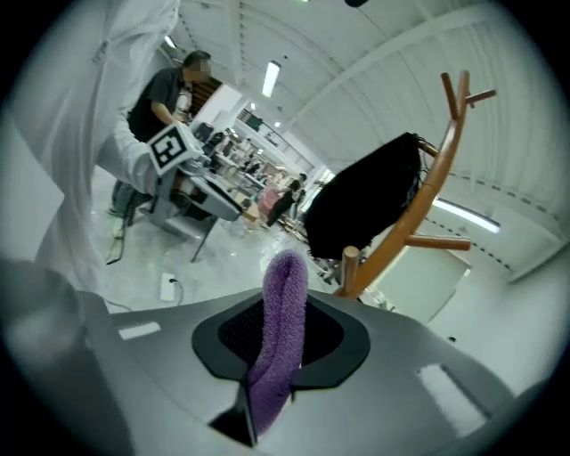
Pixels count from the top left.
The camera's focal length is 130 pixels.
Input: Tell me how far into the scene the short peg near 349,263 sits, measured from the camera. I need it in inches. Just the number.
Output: 5.4
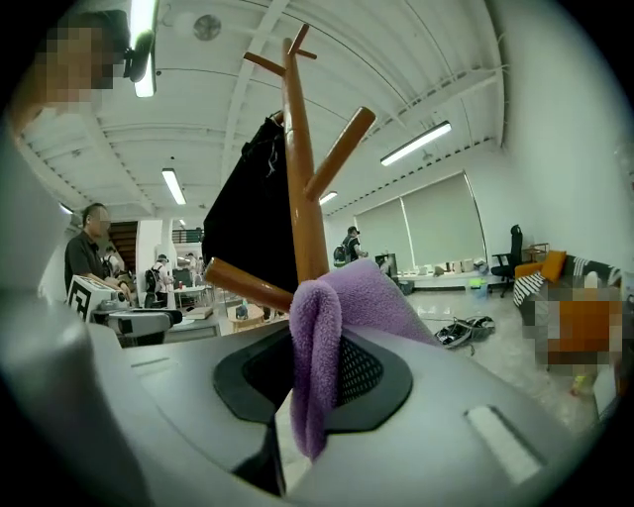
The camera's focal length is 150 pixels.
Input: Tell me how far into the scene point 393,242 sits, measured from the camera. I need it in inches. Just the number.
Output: 152.0
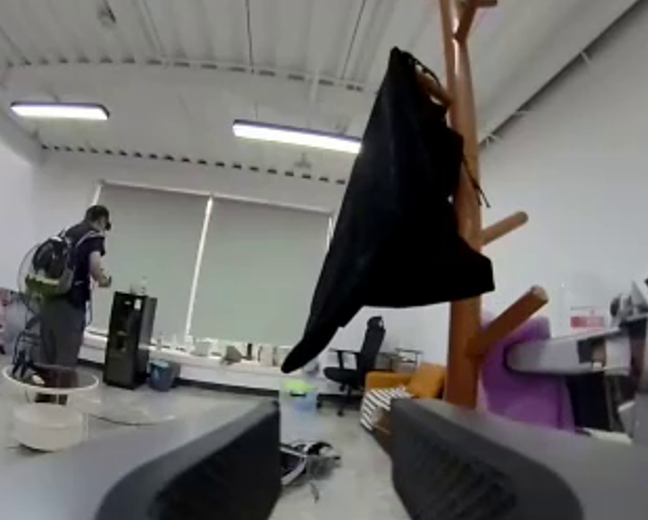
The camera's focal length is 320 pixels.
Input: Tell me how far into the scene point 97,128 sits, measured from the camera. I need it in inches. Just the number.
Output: 127.6
